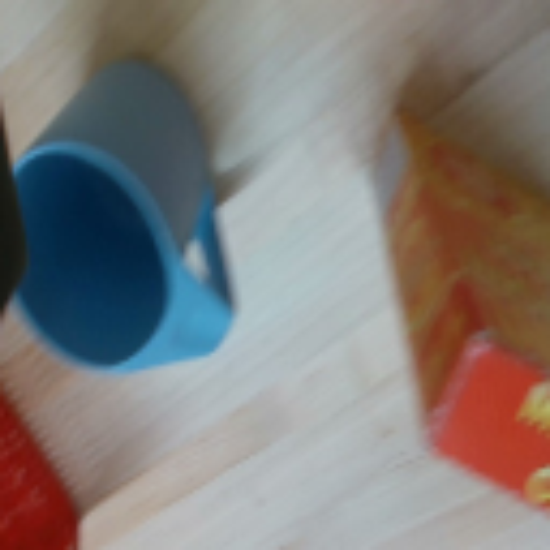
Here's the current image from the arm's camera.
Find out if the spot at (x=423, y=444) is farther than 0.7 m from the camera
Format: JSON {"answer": false}
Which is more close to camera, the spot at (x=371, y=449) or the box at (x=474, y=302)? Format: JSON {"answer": "box at (x=474, y=302)"}
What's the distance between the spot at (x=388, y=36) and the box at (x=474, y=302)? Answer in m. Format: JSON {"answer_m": 0.151}
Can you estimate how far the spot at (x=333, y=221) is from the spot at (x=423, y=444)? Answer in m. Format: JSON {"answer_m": 0.150}
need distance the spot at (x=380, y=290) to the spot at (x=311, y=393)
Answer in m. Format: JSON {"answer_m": 0.078}
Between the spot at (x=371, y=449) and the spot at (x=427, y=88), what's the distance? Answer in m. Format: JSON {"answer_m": 0.201}
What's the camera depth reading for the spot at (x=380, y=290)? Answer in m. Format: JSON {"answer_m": 0.345}
